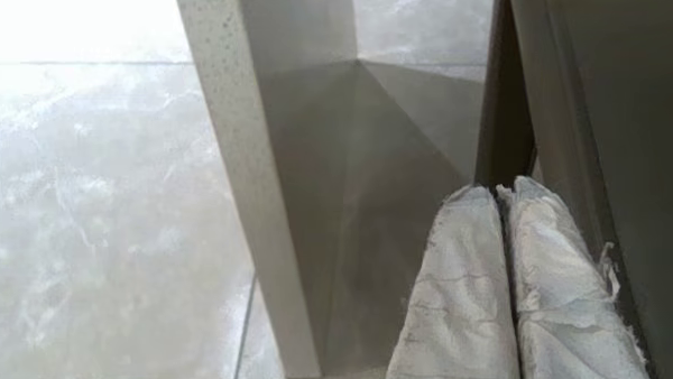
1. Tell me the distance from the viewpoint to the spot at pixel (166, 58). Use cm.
131.2
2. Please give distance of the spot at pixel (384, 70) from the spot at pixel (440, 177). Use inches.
10.7
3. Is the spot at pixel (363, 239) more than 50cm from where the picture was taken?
yes
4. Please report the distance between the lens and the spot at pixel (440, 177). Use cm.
106.4
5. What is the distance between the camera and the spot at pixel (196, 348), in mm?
896
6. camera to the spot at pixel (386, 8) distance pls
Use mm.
1386
